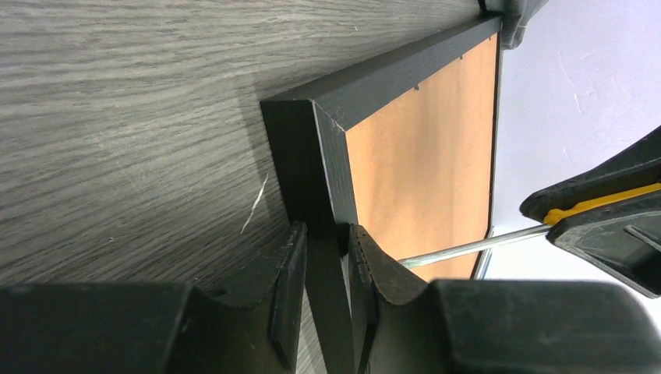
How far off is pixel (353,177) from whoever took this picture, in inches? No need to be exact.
roughly 7 inches

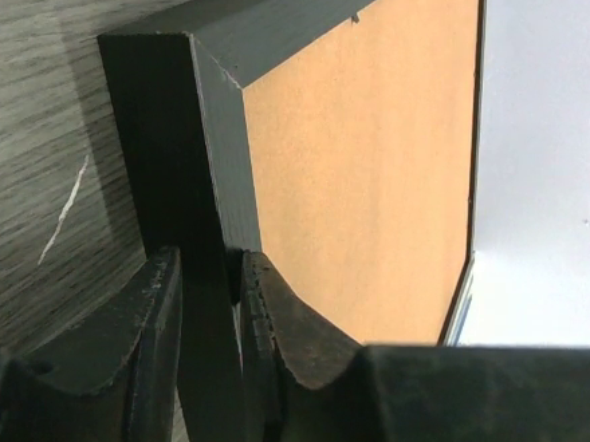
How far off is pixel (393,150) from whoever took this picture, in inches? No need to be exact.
roughly 12 inches

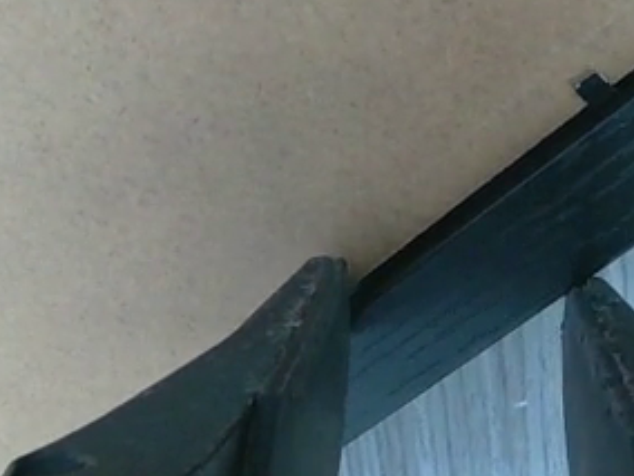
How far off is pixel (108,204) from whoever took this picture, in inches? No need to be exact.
roughly 6 inches

